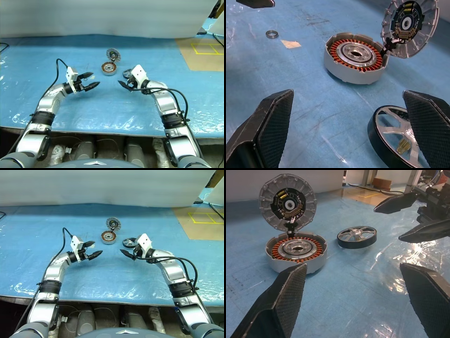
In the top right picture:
<question>Given the spot at (339, 25) and the rotor @ (401, 145), return the one closer to the camera. Reply in plain English.</question>
<answer>When the spot at (339, 25) and the rotor @ (401, 145) are compared by distance to the camera, the closer is the rotor @ (401, 145).</answer>
<question>Assess if the spot at (244, 96) is at a larger distance from the camera than the spot at (299, 56).</question>
<answer>No.</answer>
<question>Is the spot at (428, 103) or is the spot at (410, 50) the farther one from the camera? Reply in plain English.</question>
<answer>Of the spot at (428, 103) and the spot at (410, 50), the one with the larger depth is the spot at (410, 50).</answer>
<question>is the spot at (423, 27) more distant from the lens than the spot at (425, 62)</question>
<answer>No.</answer>
<question>How much is the distance from the spot at (428, 103) to the rotor @ (401, 145) (centimeters)? Round it. Reply in plain English.</question>
<answer>In the real scene, the spot at (428, 103) and the rotor @ (401, 145) are separated by 10 cm, point to point.</answer>
